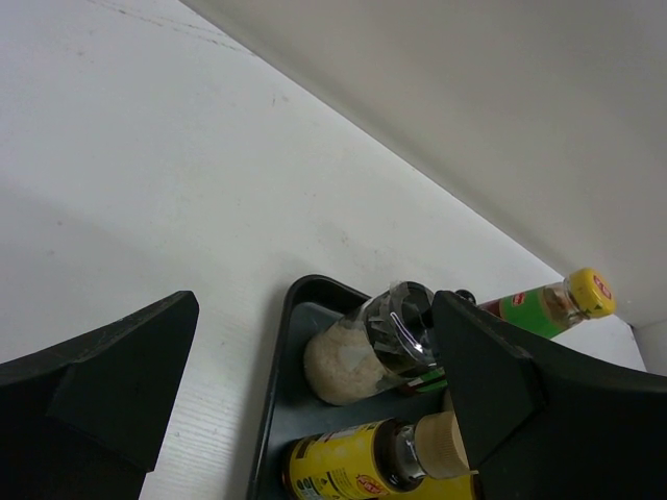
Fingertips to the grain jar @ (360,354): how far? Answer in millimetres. 138
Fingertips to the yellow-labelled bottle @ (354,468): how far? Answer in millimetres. 121
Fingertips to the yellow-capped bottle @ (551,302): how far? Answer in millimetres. 199
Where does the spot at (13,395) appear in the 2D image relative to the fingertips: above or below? below
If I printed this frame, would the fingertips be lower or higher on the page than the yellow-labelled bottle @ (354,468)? higher
